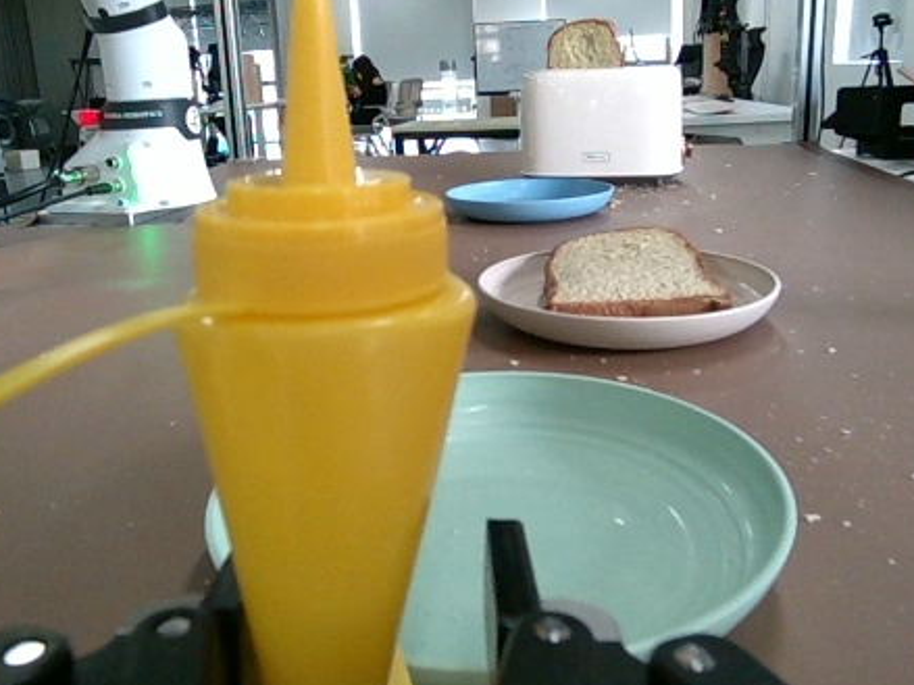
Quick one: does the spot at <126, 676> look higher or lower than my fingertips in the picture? Lower
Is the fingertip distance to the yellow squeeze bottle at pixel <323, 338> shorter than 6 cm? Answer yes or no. No
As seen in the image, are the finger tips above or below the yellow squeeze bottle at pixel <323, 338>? Below
